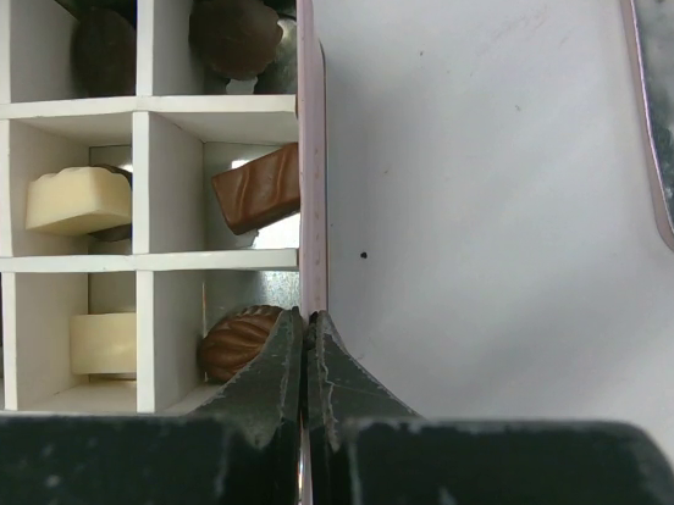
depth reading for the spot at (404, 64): 214mm
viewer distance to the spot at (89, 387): 174mm
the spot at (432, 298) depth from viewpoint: 214mm
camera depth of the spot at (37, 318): 159mm
